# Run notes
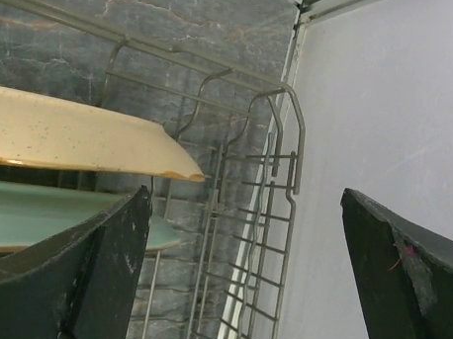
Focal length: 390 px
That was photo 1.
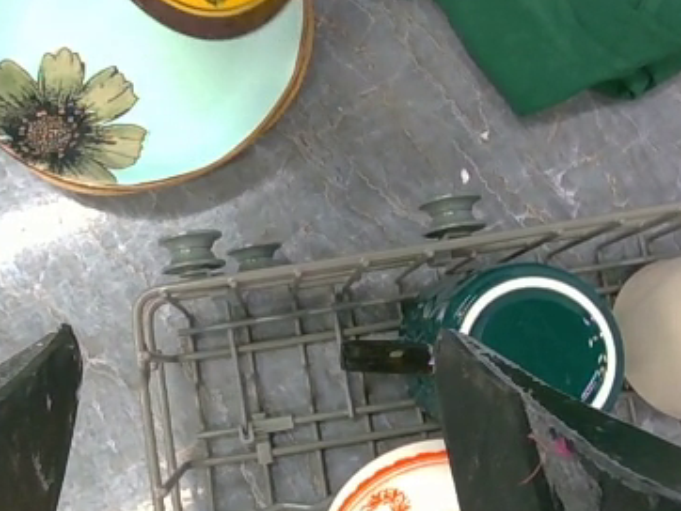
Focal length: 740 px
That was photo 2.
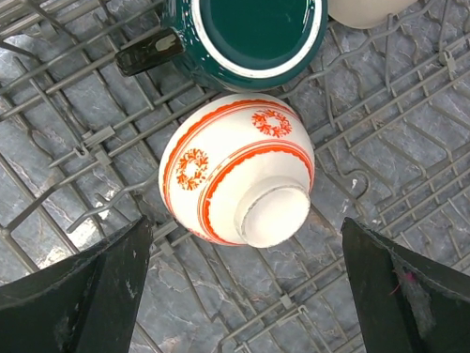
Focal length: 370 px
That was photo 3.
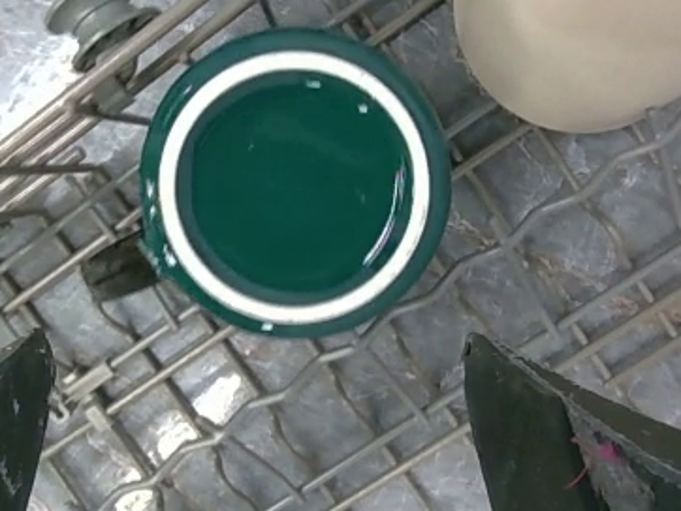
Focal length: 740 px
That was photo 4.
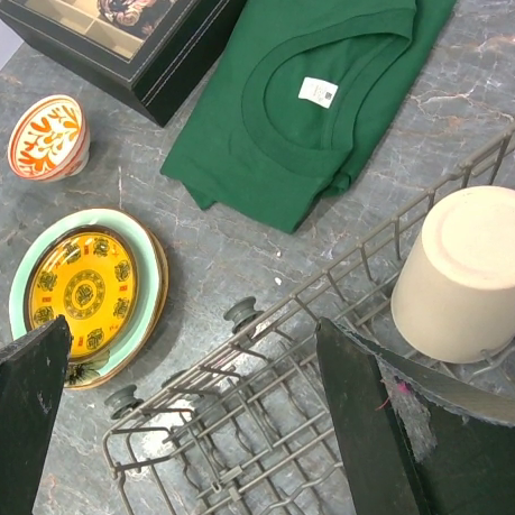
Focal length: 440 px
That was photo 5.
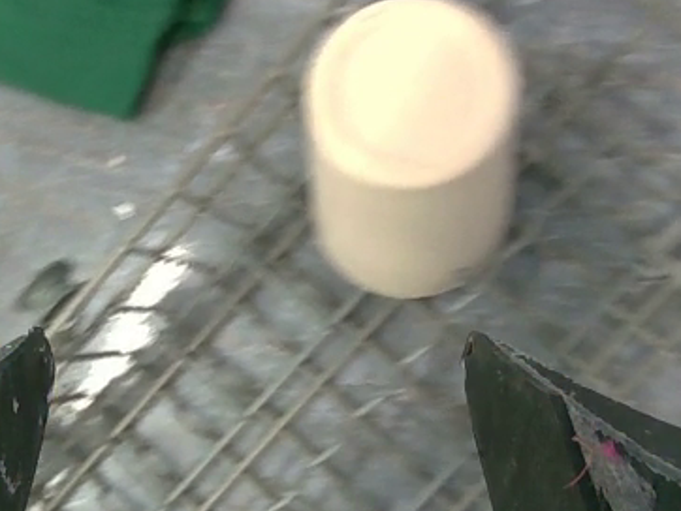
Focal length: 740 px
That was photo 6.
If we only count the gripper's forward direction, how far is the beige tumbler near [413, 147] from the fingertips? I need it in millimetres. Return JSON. {"answer_mm": 81}
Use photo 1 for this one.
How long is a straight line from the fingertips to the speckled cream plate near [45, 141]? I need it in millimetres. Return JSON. {"answer_mm": 80}
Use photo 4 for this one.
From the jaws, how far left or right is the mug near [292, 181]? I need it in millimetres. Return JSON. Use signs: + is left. {"left_mm": -9}
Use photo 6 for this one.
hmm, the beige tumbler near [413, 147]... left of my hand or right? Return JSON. {"answer": "right"}
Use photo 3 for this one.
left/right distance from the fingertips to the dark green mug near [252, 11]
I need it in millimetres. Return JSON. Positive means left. {"left_mm": -4}
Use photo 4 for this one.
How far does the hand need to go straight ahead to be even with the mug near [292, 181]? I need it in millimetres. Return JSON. {"answer_mm": 56}
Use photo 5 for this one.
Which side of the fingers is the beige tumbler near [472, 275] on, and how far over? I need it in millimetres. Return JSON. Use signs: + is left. {"left_mm": -146}
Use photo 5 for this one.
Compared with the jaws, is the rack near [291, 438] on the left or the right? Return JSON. {"answer": "right"}
